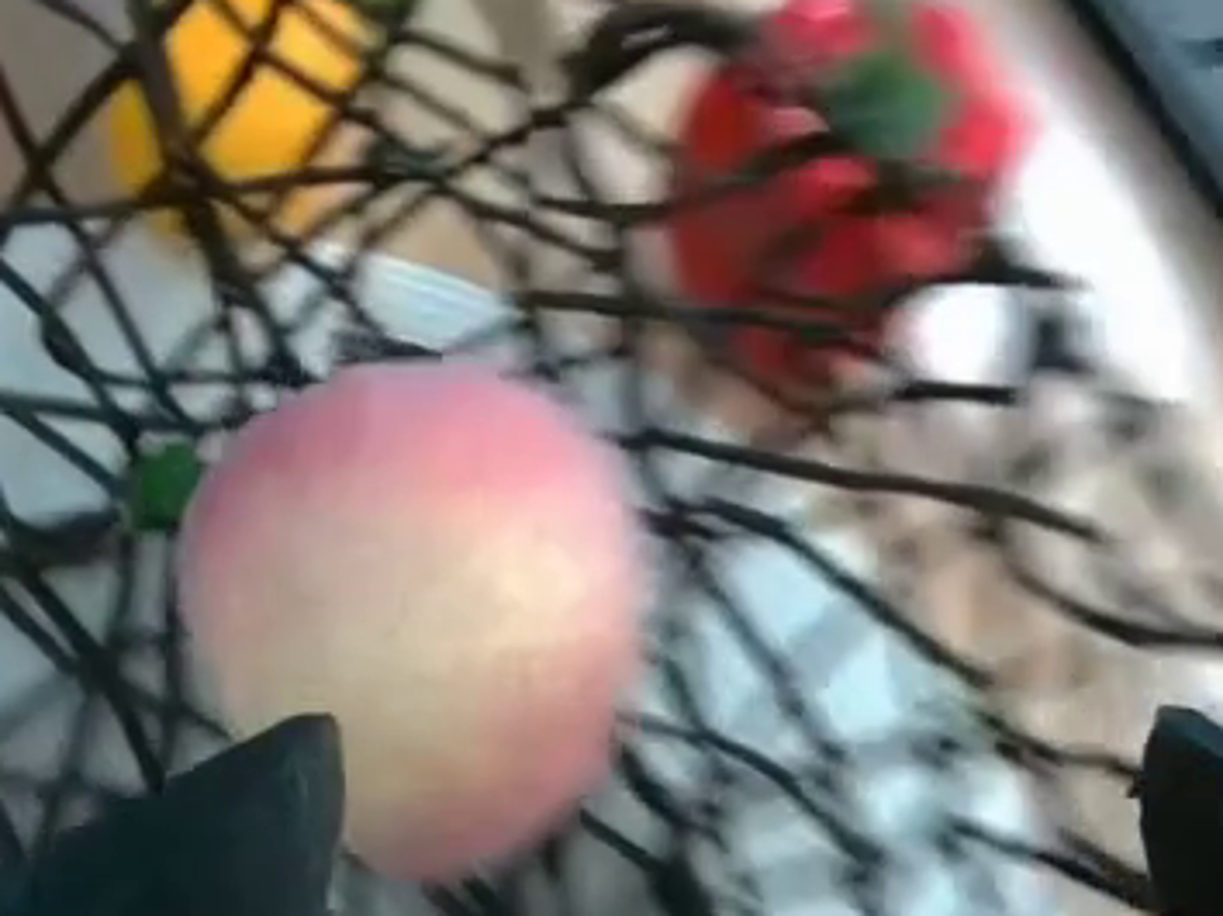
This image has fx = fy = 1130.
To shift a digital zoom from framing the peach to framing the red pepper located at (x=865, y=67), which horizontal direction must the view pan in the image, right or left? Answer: right
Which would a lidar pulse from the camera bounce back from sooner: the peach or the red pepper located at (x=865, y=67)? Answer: the peach
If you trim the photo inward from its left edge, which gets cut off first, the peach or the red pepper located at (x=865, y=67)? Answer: the peach
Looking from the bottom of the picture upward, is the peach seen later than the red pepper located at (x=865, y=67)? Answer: no
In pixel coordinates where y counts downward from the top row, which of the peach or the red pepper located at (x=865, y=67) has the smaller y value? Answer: the red pepper
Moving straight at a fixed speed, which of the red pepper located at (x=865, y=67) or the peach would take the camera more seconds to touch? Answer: the red pepper
